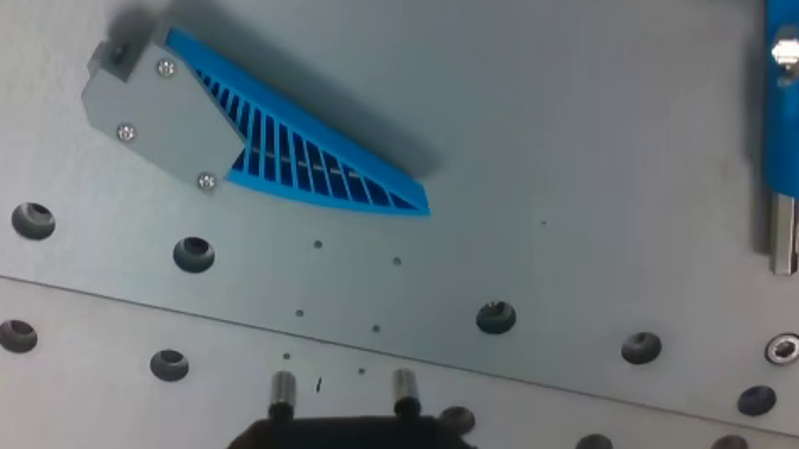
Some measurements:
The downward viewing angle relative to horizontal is 64°.
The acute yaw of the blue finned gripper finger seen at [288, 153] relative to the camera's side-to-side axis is 36°.
